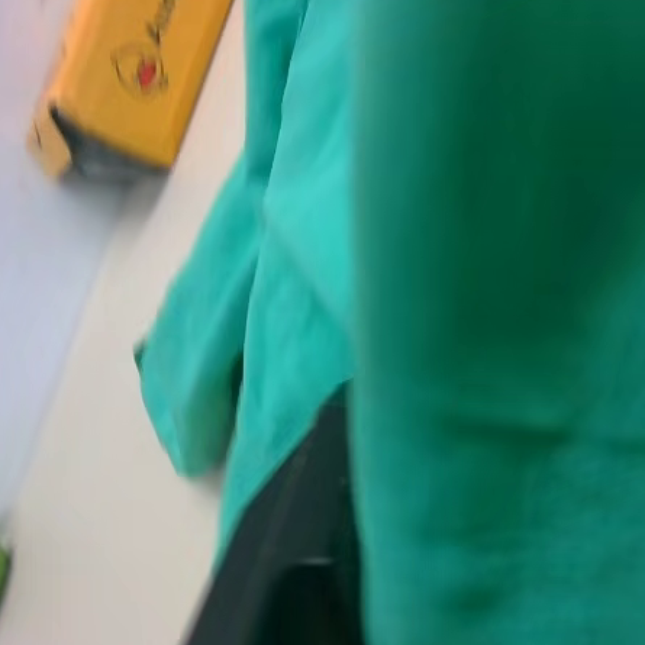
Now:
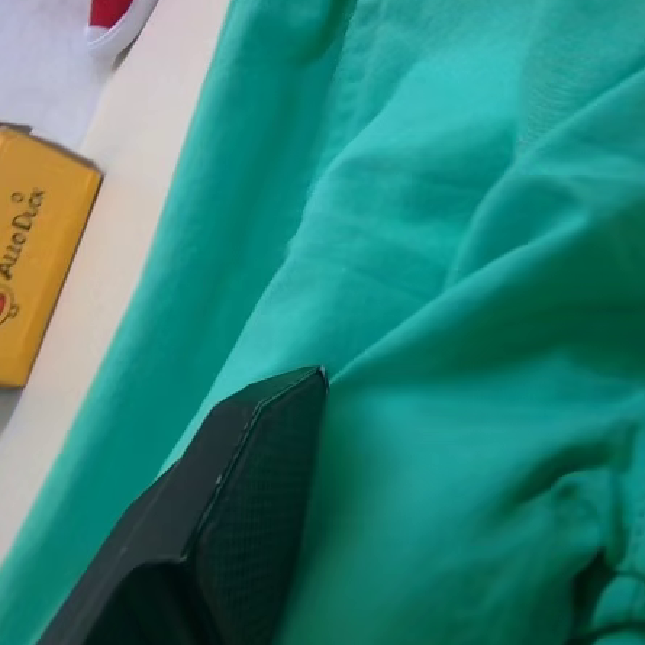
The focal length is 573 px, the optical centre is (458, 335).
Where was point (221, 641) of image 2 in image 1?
on the gripper
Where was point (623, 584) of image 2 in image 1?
out of view
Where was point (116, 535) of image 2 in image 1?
on the gripper
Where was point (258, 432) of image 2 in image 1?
on the gripper
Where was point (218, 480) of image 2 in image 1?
on the gripper
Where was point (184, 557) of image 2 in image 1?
on the gripper
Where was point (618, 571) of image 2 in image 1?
out of view
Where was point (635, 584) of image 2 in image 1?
out of view
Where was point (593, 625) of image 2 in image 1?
out of view
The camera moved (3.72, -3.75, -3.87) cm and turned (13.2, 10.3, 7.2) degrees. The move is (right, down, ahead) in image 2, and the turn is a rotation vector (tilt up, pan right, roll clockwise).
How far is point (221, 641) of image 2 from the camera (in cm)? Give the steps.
In image 1: it moves with the camera, so can't triangulate
Estimated depth ≈ 6.1 cm
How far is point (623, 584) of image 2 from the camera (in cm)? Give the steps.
In image 1: out of view, so can't triangulate
Estimated depth ≈ 7.5 cm
